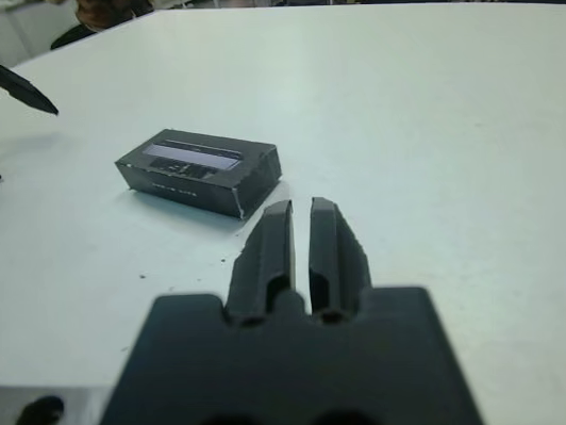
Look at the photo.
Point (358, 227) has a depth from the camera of 7.0 inches.
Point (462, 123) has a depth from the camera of 9.4 inches.
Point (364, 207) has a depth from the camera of 7.4 inches.
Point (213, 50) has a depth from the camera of 19.7 inches.
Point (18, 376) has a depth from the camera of 5.9 inches.
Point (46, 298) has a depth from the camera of 7.1 inches.
